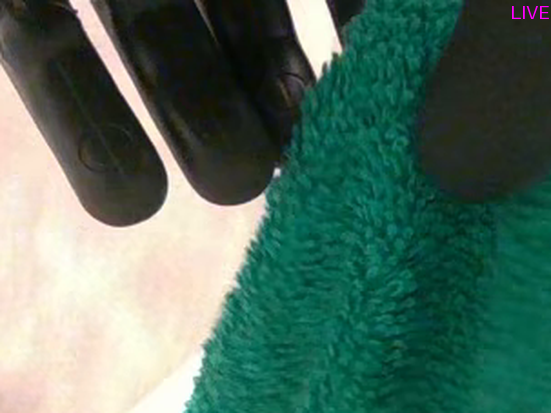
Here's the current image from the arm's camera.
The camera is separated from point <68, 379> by 647 mm.
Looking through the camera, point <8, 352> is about 634 mm away.
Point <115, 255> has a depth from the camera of 632 mm.
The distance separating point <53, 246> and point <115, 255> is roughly 52 mm.
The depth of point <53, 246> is 623 mm.
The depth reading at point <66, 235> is 623 mm.
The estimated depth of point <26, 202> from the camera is 613 mm.
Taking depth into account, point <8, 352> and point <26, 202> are 134 mm apart.
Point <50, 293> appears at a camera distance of 631 mm.
